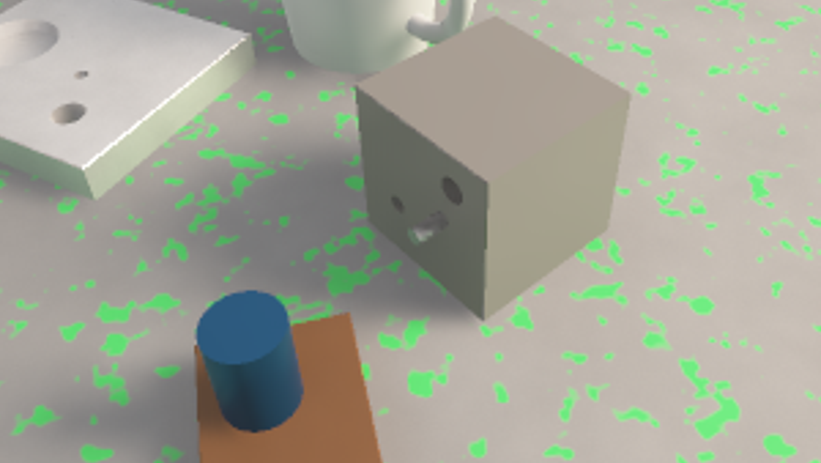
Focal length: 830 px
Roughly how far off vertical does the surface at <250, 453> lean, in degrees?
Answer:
90
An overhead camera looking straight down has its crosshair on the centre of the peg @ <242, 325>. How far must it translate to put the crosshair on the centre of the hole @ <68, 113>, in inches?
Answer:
6.3
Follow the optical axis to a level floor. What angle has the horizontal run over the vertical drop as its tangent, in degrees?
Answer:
44
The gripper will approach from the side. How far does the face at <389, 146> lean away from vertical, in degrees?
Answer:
0
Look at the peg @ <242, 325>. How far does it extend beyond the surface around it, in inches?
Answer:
1.3
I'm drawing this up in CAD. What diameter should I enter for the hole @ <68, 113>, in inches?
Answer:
0.5
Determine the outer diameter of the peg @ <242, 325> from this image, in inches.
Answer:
1.0
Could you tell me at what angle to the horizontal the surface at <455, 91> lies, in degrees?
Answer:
0
